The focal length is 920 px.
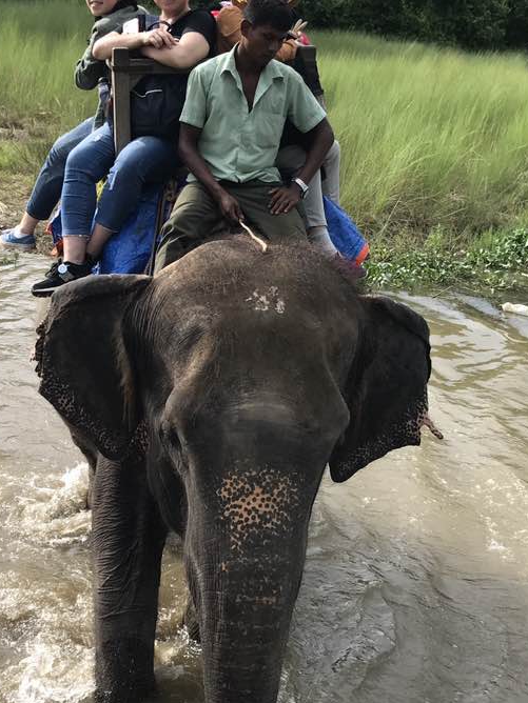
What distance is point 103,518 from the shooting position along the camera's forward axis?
302 centimetres

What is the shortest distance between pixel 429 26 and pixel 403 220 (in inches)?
871

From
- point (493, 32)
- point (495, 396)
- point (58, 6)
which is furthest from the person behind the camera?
point (493, 32)

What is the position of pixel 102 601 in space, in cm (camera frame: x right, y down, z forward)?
(-54, 83, 300)

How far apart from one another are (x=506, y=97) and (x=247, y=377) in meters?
12.9

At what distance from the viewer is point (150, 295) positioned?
8.80 ft

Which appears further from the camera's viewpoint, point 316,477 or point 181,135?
point 181,135

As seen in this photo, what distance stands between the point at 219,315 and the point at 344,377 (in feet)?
1.50

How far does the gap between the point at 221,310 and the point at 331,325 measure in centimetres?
33

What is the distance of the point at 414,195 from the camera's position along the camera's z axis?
34.2 ft

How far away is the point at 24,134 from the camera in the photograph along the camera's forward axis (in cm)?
1116

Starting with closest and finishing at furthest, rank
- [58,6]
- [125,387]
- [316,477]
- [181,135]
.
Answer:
[316,477] → [125,387] → [181,135] → [58,6]

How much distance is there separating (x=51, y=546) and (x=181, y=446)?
2.12 metres

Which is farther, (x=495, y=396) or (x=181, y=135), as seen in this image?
(x=495, y=396)

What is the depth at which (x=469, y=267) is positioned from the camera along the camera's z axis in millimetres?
9362

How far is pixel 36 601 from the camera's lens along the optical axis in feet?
12.1

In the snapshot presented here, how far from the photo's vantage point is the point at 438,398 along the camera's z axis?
6.13m

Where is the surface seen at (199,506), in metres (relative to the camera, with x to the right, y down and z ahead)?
(-0.15, 0.36, 2.11)

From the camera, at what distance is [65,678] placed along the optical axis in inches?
127

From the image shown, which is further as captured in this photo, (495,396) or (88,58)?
(495,396)

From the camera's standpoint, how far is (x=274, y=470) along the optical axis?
6.78 feet

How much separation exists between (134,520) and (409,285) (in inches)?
242

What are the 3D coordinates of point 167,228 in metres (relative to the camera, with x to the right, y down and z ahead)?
(-0.33, -0.41, 3.14)
